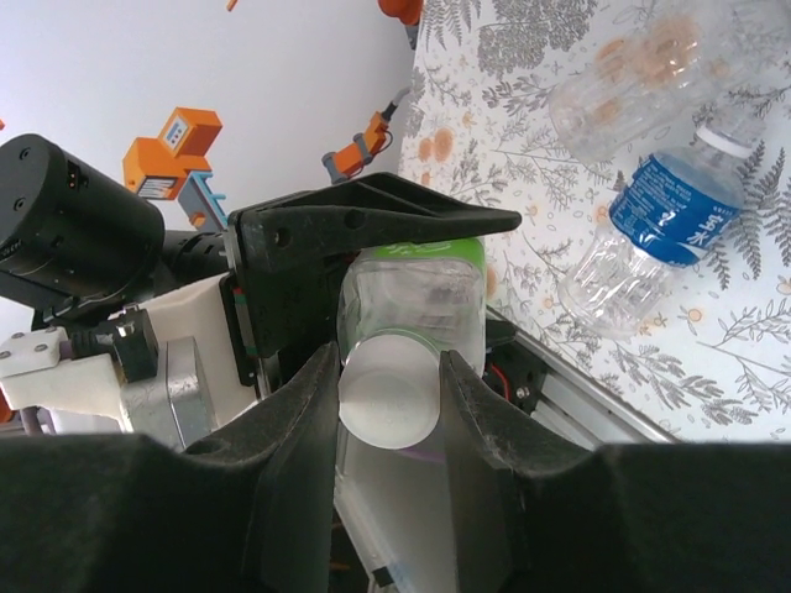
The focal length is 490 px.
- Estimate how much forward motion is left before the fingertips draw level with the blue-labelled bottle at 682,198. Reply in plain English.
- The forward distance from the fingertips along the approach axis to the blue-labelled bottle at 682,198 is 14.2 cm.
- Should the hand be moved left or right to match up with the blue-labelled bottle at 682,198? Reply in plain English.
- Relative to my fingers, the blue-labelled bottle at 682,198 is on my right.
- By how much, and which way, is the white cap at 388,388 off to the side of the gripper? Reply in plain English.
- Lining my fingers up with the white cap at 388,388 takes a sideways move of 0.1 cm left.
